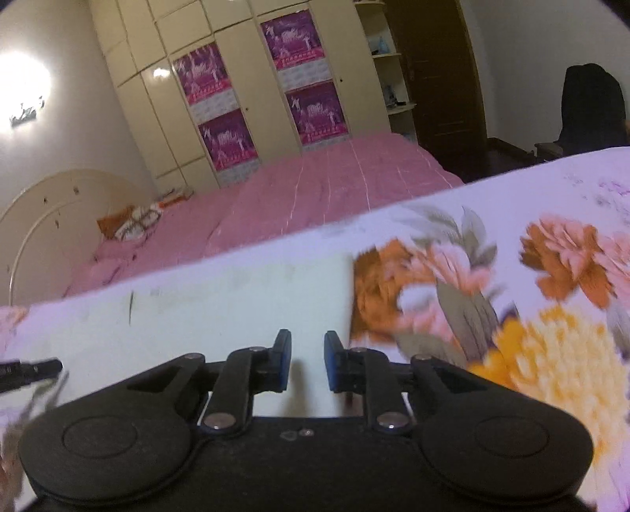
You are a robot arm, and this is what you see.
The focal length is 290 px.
the floral bedsheet at (551, 204) distance from viewpoint:
0.7 feet
the point at (80, 130) camera depth:
4.4 feet
farther one between the point at (99, 130) and the point at (419, 111):
The point at (419, 111)
further back: the point at (185, 149) or the point at (551, 284):
The point at (185, 149)
the point at (186, 40) depth (from camera):
5.0 feet
the point at (84, 238) depth estimate:
4.4 feet
estimated 3D distance, the floral bedsheet at (551, 204) to the point at (185, 149):
7.8 feet
the point at (551, 284) to the point at (419, 111) dist:
8.8 feet
